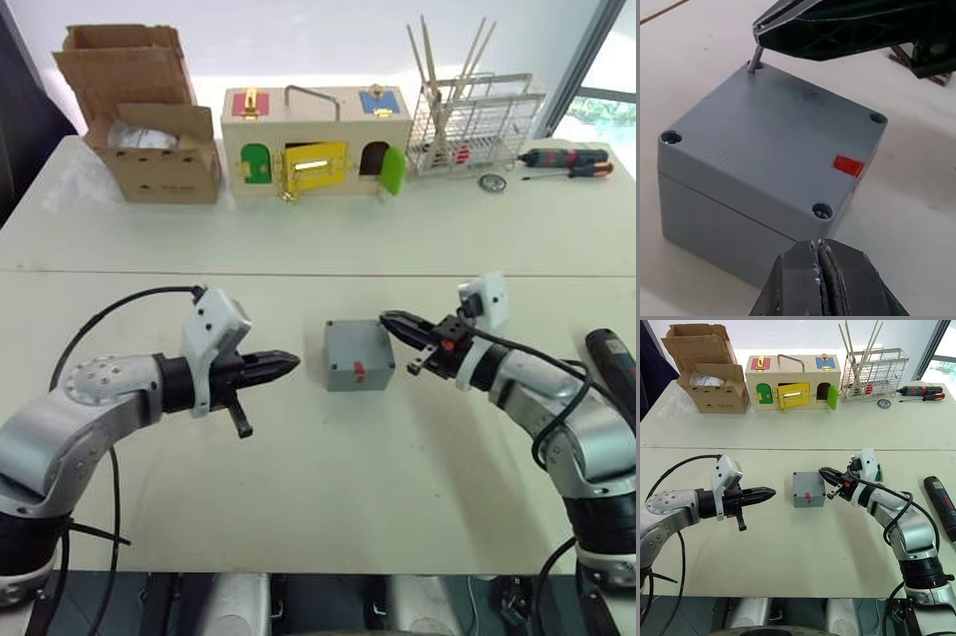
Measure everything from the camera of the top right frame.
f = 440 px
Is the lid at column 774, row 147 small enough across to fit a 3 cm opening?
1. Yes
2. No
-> 2. No
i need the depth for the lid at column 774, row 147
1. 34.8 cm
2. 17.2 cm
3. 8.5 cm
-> 2. 17.2 cm
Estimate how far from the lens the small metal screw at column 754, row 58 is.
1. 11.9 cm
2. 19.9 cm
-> 2. 19.9 cm
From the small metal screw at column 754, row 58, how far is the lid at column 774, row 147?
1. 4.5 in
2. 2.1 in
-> 2. 2.1 in
